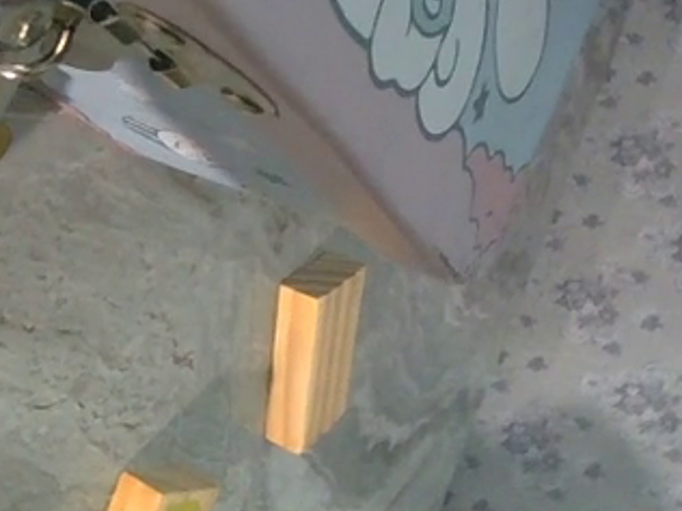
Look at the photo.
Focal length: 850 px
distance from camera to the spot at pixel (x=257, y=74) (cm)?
7.2
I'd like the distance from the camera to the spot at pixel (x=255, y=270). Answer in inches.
9.3
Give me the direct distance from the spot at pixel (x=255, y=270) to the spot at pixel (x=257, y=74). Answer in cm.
16.7
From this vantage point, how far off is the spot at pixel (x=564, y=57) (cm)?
15.2
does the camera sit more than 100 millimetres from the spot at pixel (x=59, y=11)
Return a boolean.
false
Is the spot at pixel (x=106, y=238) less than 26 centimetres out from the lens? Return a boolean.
true
